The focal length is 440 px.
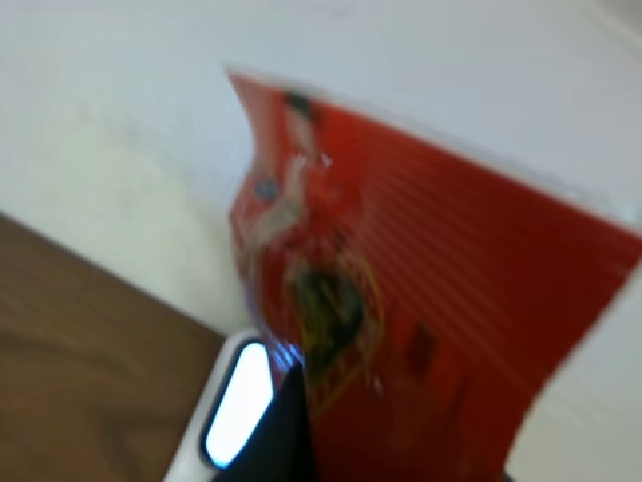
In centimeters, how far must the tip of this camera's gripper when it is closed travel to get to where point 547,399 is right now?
33.8

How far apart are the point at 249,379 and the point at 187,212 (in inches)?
5.10

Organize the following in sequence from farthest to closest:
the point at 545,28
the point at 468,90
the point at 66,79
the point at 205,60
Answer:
the point at 66,79, the point at 205,60, the point at 468,90, the point at 545,28

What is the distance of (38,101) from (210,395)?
0.229 m

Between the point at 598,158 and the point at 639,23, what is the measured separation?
6.6 centimetres

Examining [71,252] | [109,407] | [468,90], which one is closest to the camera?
[468,90]

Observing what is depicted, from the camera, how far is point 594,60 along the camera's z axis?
195 millimetres

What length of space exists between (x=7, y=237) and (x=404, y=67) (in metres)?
0.356

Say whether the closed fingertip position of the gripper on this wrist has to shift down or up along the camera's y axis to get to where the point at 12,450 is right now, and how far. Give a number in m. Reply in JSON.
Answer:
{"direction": "down", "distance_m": 0.103}

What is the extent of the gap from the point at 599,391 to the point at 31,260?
1.578 ft

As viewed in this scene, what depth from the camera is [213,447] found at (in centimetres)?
28.7

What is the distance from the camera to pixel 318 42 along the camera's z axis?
224 mm

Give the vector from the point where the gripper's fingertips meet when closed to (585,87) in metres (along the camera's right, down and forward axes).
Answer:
(0.123, -0.110, 0.107)

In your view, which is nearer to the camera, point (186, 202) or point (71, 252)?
point (186, 202)

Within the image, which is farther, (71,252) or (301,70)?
(71,252)

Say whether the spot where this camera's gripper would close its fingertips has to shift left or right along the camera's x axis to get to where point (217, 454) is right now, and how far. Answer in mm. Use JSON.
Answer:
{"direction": "left", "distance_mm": 73}

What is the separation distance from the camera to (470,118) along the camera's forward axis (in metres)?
0.228

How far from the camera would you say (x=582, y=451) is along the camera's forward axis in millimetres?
391

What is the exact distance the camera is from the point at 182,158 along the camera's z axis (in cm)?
29.8

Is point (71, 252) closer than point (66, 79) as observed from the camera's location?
No

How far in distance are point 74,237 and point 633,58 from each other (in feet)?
1.363

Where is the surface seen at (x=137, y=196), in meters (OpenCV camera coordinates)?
(-0.136, -0.033, 0.333)

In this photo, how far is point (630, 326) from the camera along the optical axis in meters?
0.285

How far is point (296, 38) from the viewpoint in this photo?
0.743 ft

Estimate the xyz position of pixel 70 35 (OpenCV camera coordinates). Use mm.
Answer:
(-146, -120, 262)

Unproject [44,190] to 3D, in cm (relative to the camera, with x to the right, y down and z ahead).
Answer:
(-21.7, -4.0, 35.7)

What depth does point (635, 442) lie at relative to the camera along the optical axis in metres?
0.362
